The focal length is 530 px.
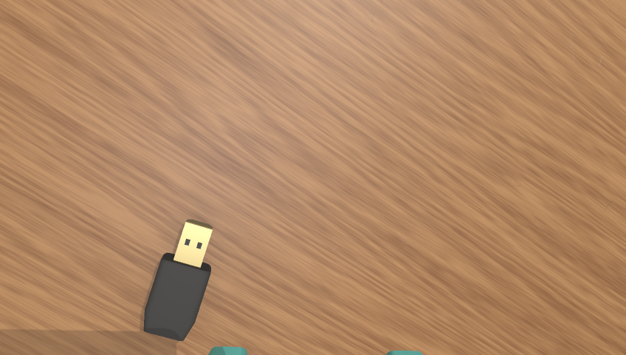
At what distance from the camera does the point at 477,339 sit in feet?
0.60

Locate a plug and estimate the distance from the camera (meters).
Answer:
[179, 285], 0.152 meters

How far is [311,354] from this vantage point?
172 millimetres

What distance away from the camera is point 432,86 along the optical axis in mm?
173

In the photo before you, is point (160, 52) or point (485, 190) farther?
point (485, 190)

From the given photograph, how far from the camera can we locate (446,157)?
176 mm

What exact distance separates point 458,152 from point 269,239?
2.70 inches

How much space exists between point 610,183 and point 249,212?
0.414ft

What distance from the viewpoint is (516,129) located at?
0.18m

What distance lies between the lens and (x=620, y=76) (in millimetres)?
185

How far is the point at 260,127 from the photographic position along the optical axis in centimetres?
16.5

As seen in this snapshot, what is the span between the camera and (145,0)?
0.514 ft

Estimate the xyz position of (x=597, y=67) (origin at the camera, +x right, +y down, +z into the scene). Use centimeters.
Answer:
(9.8, -3.8, 18.3)

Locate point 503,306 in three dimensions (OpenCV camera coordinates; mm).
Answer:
(65, 44, 183)

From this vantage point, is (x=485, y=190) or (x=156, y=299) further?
(x=485, y=190)

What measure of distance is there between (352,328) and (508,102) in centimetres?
9.1

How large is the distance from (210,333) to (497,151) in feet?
0.36
